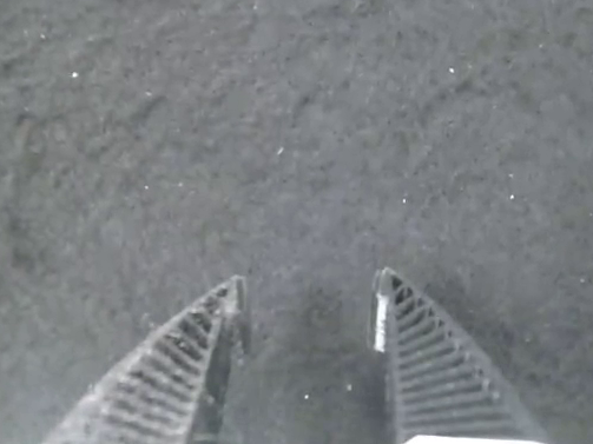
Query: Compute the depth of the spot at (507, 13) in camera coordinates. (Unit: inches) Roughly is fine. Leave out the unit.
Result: 6
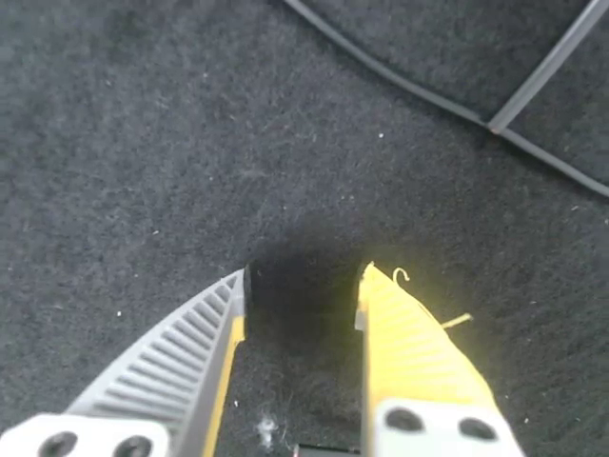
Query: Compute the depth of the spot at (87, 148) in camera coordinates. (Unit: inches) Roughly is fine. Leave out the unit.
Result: 4
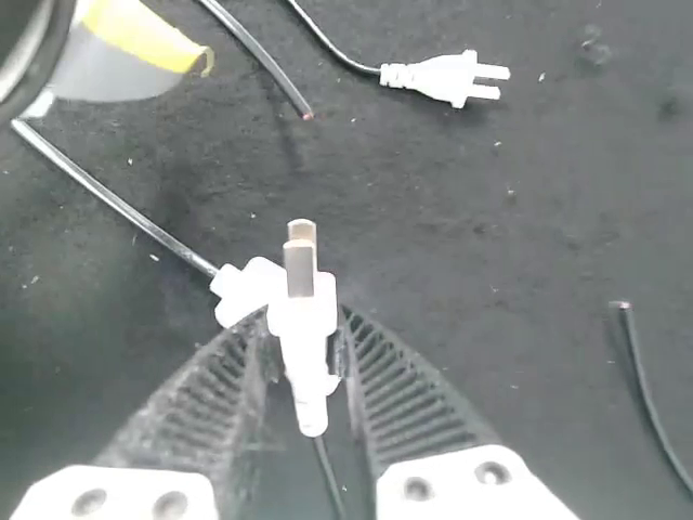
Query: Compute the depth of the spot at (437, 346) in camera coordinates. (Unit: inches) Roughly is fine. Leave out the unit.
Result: 8
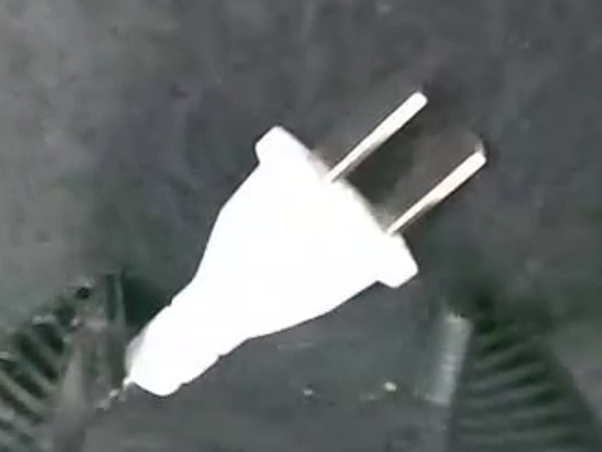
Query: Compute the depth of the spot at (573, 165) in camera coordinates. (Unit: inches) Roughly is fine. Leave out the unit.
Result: 4
